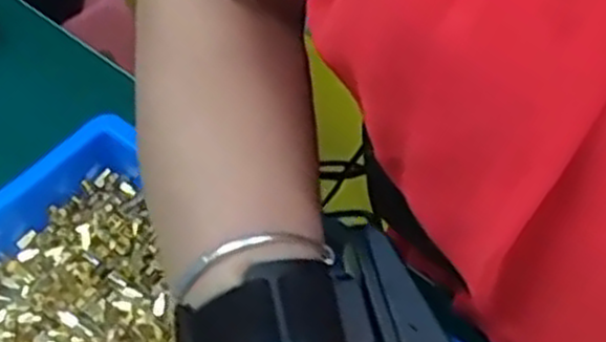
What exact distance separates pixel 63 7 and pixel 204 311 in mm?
913

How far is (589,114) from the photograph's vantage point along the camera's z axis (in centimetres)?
16.7

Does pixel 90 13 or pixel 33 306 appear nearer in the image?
pixel 33 306

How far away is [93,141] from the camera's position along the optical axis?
453 millimetres

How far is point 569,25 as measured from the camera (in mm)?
162

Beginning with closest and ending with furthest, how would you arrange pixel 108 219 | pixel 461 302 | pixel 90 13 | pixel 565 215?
1. pixel 565 215
2. pixel 461 302
3. pixel 108 219
4. pixel 90 13

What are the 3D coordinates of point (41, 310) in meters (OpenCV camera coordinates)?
(-0.133, 0.071, 0.410)

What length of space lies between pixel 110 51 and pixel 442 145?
1047 millimetres

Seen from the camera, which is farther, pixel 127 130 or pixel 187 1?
pixel 127 130

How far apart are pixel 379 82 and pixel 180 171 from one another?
11.3cm

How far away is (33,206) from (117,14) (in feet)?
2.71

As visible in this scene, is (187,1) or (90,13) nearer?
(187,1)

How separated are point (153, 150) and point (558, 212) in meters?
0.17

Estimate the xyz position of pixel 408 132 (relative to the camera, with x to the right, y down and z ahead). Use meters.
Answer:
(0.027, -0.010, 0.217)

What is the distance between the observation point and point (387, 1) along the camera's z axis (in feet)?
0.63

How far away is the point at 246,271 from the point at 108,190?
0.21 metres

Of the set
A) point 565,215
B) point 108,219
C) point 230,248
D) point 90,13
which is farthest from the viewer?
point 90,13

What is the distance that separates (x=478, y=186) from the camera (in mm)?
202

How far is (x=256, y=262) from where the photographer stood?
277 millimetres

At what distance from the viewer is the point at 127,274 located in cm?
42.5

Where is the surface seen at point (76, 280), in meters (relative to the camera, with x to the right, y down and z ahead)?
(-0.118, 0.057, 0.420)

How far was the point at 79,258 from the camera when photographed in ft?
1.39

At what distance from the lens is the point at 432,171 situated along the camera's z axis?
0.722ft
